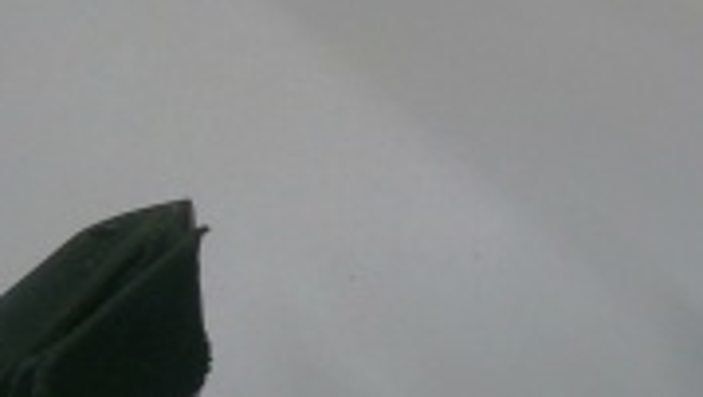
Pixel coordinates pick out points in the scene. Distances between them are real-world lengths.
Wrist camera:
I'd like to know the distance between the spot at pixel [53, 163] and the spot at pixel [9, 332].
16.8 centimeters
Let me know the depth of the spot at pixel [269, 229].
20.7 centimeters
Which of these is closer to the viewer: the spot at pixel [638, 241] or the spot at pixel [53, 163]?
the spot at pixel [638, 241]
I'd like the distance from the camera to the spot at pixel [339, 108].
23.8 centimeters
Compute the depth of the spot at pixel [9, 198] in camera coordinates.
22.3 centimeters
